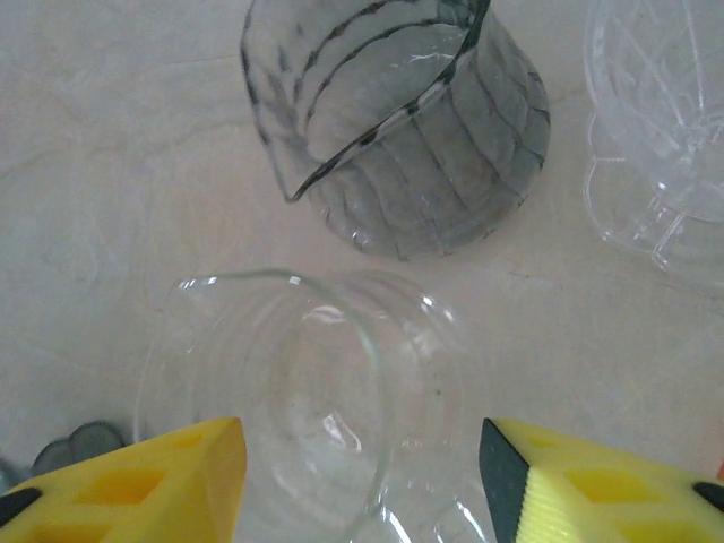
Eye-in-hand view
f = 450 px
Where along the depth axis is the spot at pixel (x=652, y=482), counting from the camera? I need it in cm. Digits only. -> 6.4
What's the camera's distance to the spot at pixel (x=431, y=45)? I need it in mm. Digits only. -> 218
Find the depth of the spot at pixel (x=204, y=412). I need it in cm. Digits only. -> 23.1
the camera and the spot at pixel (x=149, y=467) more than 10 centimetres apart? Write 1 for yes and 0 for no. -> 0
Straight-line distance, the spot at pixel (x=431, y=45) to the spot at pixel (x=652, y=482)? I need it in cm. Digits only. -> 21.0
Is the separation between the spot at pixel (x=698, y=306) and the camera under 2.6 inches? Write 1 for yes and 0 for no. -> 0
